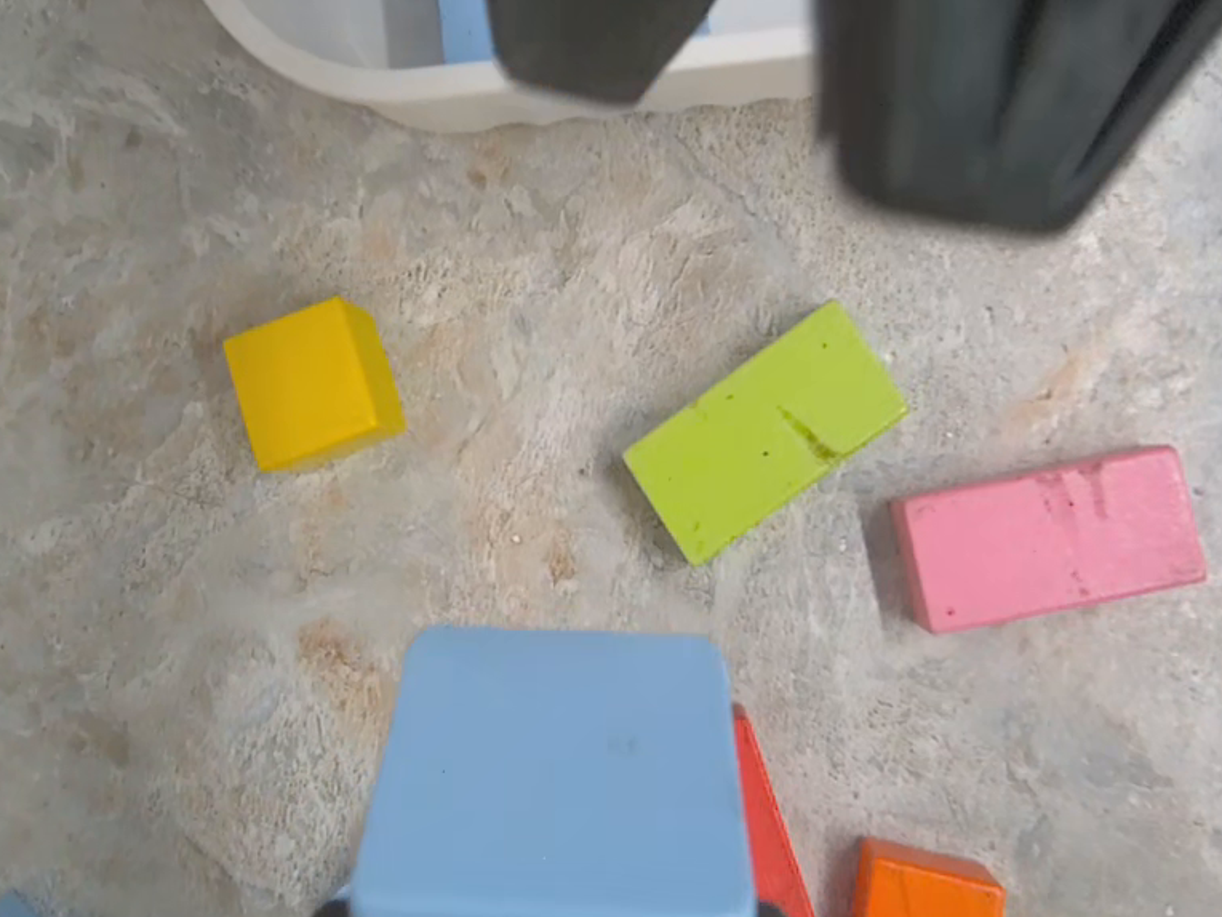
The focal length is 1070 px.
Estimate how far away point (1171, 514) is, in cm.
23.2
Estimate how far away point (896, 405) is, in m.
0.24
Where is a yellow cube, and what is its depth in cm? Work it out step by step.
Pixel: (312, 375)
Endpoints: (242, 411), (385, 360)
Size in pixels = √((385 - 242)² + (411 - 360)²) = 152 px
True size ≈ 3.3 cm
Distance from the camera = focal length · true size / size in pixels = 1070 · 3.3 / 152 = 23.2 cm
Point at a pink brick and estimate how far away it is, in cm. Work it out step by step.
Pixel: (1080, 535)
Endpoints: (908, 570), (1191, 510)
Size in pixels = √((1191 - 908)² + (570 - 510)²) = 289 px
True size ≈ 6.2 cm
Distance from the camera = focal length · true size / size in pixels = 1070 · 6.2 / 289 = 23.0 cm
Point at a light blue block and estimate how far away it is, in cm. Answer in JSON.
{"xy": [547, 874], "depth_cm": 8.0}
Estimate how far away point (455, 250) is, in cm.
26.6
